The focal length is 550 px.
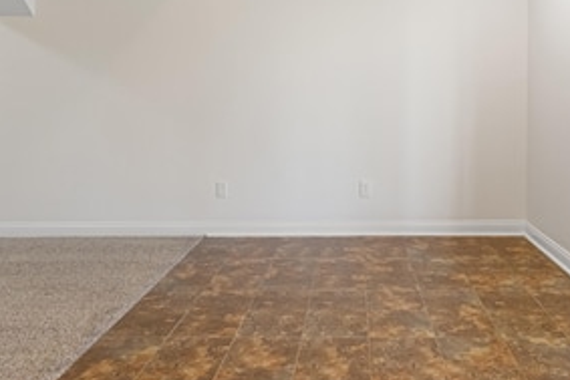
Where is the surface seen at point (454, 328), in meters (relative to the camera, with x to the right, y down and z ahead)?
(0.85, 0.68, 2.78)

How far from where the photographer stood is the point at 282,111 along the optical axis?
14.8 ft

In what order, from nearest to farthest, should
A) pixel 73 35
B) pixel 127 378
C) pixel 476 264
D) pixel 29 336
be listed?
pixel 127 378, pixel 29 336, pixel 476 264, pixel 73 35

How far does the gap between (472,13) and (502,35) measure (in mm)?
307

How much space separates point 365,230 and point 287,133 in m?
1.02

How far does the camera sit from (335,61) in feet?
14.3

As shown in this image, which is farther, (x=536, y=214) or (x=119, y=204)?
(x=119, y=204)

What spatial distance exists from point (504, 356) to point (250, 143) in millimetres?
2705

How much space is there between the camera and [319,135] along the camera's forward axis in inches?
177

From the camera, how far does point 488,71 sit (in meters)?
4.19

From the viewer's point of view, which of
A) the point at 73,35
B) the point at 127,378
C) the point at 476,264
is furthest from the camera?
the point at 73,35

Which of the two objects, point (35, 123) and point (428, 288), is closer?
point (428, 288)

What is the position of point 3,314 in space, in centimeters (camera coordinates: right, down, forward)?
(-146, 62, 333)

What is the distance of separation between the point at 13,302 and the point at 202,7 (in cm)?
245

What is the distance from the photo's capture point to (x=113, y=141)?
476 centimetres

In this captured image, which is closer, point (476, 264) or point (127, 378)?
point (127, 378)

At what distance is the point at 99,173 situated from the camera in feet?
15.8

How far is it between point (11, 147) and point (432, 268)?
11.6ft

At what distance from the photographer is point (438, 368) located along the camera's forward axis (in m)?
2.40

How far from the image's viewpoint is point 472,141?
14.1 ft

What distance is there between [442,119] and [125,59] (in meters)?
2.65

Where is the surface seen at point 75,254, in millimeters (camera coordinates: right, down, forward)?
(-1484, 423, 4416)

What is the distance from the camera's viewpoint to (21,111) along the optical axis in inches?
190
